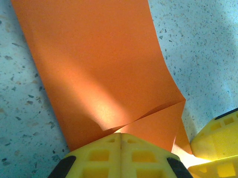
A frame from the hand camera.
Q1. From where this photo was taken, how far away is the spot at column 199, row 141, in centimeters?
A1. 12.9

Q2. what depth is the paper near column 100, row 66 at
[centimeters]
A2. 9.3

Q3. how far away is the spot at column 122, row 88 from the camera in this shot
[centimeters]
A3. 10.1

Q4. Estimate the camera's range to the spot at column 179, row 67. [centimeters]
A4. 13.7

